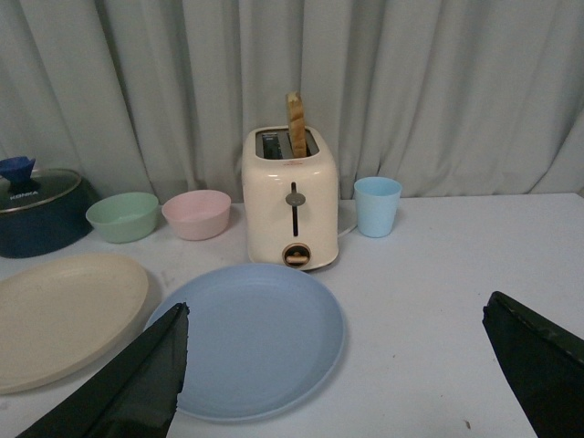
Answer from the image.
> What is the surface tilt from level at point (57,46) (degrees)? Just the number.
86
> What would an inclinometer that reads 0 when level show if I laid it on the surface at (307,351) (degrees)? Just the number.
5
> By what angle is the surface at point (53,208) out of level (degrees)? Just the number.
90
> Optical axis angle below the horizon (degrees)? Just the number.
30
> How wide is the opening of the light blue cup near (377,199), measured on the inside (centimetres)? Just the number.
8.3
